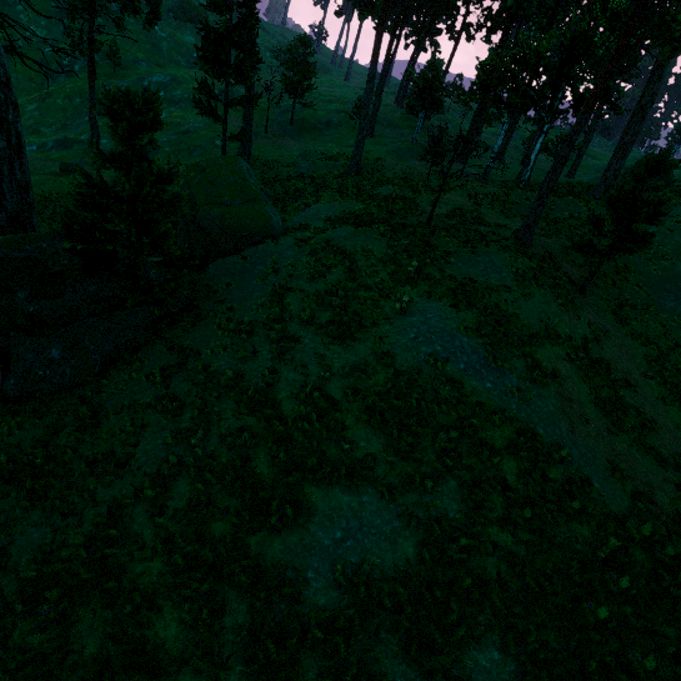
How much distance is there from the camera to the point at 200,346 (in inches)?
562

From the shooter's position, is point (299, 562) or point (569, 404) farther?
point (569, 404)

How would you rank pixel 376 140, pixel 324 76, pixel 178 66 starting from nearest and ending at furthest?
pixel 376 140 < pixel 178 66 < pixel 324 76

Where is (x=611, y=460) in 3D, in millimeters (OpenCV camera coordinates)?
(7960, 3488, 11842)

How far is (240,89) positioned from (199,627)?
6164cm

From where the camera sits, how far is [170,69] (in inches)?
2228

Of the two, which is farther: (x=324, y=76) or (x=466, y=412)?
(x=324, y=76)

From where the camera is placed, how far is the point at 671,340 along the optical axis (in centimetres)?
1738

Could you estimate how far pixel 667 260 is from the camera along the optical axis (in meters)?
20.0

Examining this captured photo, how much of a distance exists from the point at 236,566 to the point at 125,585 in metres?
2.35

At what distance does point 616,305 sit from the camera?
1843 cm

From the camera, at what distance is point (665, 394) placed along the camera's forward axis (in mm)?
15304

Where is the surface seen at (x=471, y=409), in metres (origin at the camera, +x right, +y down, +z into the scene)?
(3.73, 1.92, 11.44)

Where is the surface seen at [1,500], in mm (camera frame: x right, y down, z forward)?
(-8665, 4062, 10633)

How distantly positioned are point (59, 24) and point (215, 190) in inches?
2287

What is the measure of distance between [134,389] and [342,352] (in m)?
6.98

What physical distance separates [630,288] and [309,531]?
19.3 m

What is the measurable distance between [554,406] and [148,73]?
6434 cm

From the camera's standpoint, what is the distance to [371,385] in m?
11.9

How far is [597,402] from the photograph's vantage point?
13.1 metres

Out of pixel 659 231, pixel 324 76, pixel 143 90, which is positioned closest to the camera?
pixel 143 90

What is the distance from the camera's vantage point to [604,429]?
1254cm
